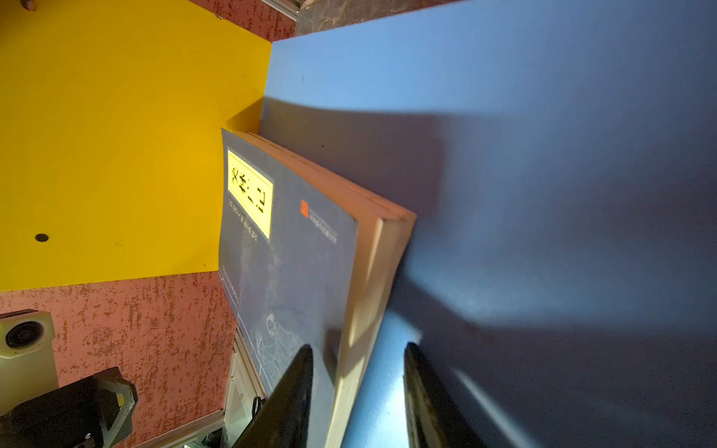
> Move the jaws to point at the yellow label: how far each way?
Left 66 mm, up 30 mm
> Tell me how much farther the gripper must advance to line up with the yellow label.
Roughly 94 mm
